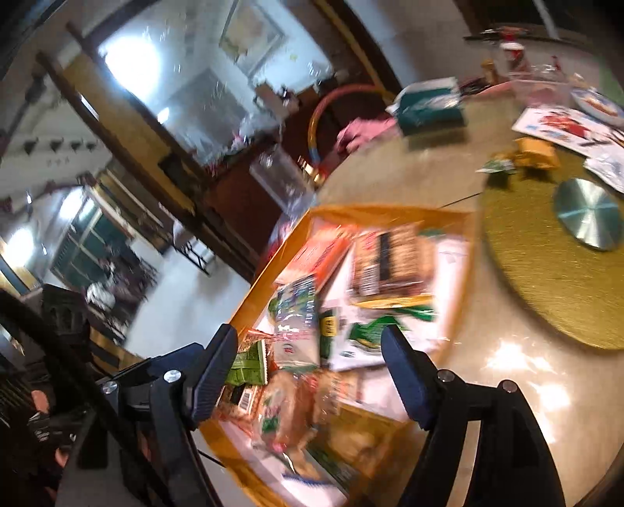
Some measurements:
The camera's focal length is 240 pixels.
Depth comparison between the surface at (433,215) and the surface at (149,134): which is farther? The surface at (149,134)
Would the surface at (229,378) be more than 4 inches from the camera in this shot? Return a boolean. True
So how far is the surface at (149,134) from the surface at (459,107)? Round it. 50 inches
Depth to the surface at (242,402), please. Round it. 8 inches
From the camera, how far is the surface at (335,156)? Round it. 24 inches
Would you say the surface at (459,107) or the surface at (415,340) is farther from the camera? The surface at (459,107)
